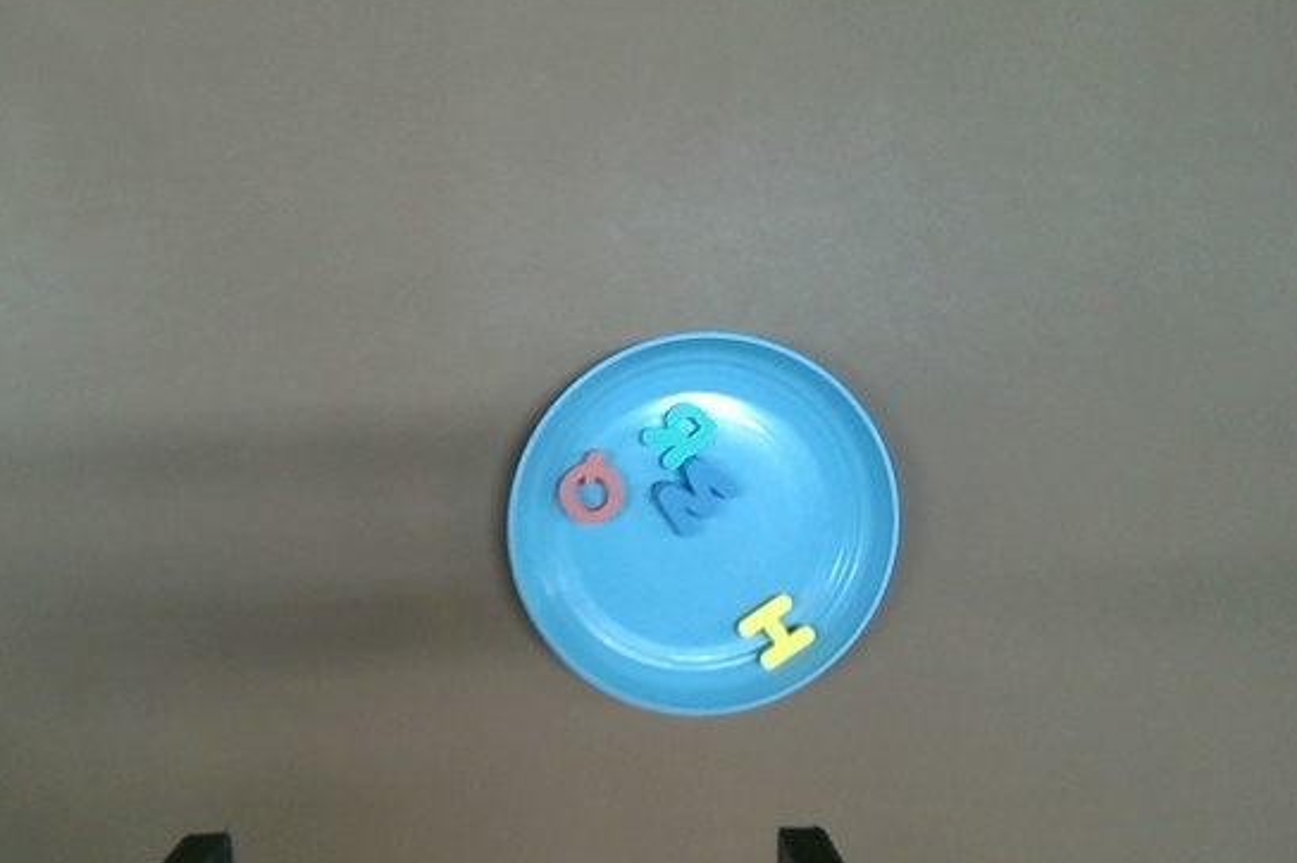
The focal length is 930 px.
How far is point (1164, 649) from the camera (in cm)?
49.8
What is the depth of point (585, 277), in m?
0.467
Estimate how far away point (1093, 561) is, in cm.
49.0
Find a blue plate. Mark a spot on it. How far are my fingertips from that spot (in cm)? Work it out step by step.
Where the fingertips would meet: at (509, 842), depth ≈ 16.4 cm
Blue plate: at (704, 504), depth ≈ 47.7 cm
Ahead = object depth − fingertip depth = 47.7 − 16.4 = 31.3 cm
Right of the fingertips ≈ 8.0 cm
Down from the fingertips ≈ -6.1 cm
Straight-line distance = √(ahead² + right² + down²) = √(31.3² + 8.0² + (-6.1)²) = 32.9 cm
